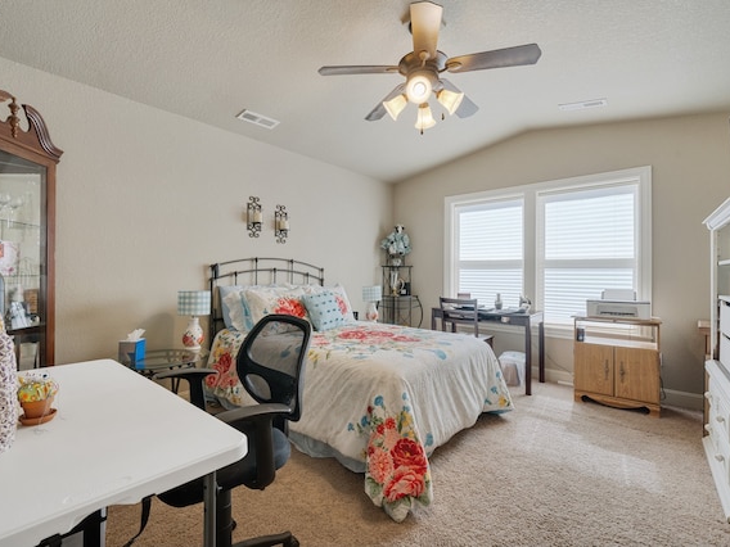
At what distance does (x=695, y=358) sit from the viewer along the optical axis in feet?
10.7

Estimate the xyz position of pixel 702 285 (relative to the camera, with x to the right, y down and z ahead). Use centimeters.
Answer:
(295, 11, 324)

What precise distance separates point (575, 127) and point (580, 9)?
1.97 metres

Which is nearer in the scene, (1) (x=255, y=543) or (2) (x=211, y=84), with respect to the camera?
(1) (x=255, y=543)

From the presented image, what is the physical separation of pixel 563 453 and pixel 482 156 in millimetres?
3343

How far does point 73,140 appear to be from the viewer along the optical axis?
7.95 feet

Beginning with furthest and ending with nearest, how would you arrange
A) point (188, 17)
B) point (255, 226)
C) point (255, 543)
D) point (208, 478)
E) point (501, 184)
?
1. point (501, 184)
2. point (255, 226)
3. point (188, 17)
4. point (255, 543)
5. point (208, 478)

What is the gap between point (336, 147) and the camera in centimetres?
388

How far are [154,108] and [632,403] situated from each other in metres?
4.67

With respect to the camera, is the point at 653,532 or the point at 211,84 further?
the point at 211,84

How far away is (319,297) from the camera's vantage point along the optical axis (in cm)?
322

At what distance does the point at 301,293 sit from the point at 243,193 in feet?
3.75

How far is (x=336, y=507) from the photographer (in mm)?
1778

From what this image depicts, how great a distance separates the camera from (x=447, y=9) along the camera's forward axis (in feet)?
6.88

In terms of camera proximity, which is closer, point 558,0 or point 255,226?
point 558,0

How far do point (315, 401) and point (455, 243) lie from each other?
322 cm

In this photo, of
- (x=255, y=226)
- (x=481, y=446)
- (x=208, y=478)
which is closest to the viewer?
(x=208, y=478)

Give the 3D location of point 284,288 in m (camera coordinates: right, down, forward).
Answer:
(-0.78, 0.14, 3.41)

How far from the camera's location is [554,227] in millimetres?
4038

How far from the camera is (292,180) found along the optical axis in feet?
12.8

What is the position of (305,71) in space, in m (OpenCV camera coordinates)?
(-0.44, -1.46, 2.56)

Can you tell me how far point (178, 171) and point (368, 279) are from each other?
2.70 meters

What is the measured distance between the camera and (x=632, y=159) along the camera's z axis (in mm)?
3531
